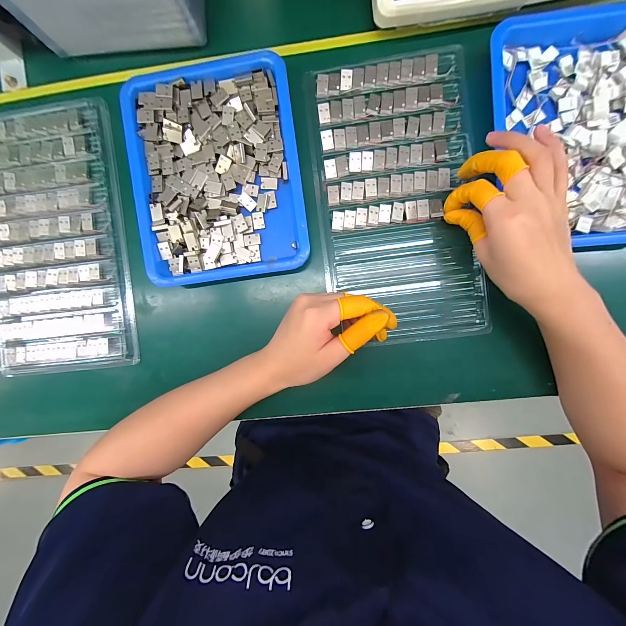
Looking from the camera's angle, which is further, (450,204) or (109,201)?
(109,201)

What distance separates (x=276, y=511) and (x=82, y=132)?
0.45 metres

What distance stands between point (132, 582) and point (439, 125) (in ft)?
1.49

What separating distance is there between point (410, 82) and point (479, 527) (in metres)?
0.43

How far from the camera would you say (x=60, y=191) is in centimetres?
30.5

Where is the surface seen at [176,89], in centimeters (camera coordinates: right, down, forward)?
(-13.8, -22.7, 27.7)

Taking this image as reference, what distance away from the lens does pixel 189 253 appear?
0.948 feet

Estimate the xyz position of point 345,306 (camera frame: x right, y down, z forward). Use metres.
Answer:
(0.026, -0.005, 0.218)

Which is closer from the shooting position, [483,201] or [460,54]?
[483,201]

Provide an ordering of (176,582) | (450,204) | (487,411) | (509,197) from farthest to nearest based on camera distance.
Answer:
(487,411), (450,204), (509,197), (176,582)

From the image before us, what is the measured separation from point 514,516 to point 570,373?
1.08 m

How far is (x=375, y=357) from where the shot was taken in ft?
1.01

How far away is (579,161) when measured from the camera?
0.879 ft

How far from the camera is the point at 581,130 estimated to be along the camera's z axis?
0.27m

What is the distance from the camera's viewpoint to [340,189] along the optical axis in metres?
0.29

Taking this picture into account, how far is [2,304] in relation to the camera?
31.3cm

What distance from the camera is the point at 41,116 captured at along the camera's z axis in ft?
0.99

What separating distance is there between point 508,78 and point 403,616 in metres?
0.45

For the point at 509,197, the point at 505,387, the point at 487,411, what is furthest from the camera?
the point at 487,411

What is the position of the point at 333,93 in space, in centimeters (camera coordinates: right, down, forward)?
(2.1, -23.0, 28.5)

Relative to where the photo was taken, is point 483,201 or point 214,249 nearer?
point 483,201

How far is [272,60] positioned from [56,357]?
1.303ft

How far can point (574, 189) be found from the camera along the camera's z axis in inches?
10.80
